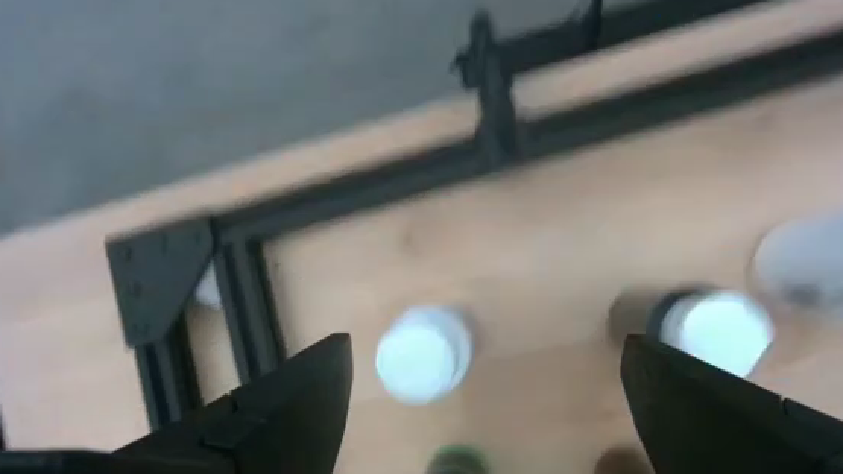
Question: If the image were flipped horizontally, which would be further left, the black frame rail at x=158, y=257 or the white cap at x=426, y=344?
Answer: the white cap

Question: Approaching the black frame rail at x=158, y=257 to sweep it over to the white cap at x=426, y=344: come at it from the left or right, in camera terms?
Answer: left

Question: Sorting objects by depth in ascending order, with depth measured from the camera, which comes last, the white cap at x=426, y=344 or the black frame rail at x=158, y=257?
Answer: the black frame rail

